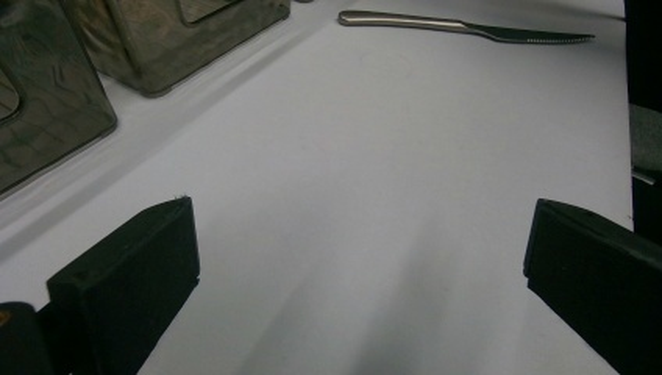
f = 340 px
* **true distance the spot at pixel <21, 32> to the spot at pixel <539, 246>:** 19.3 centimetres.
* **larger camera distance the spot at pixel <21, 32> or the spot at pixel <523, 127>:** The spot at pixel <523, 127>.
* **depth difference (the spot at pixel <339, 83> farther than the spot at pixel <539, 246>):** 15.0 centimetres.
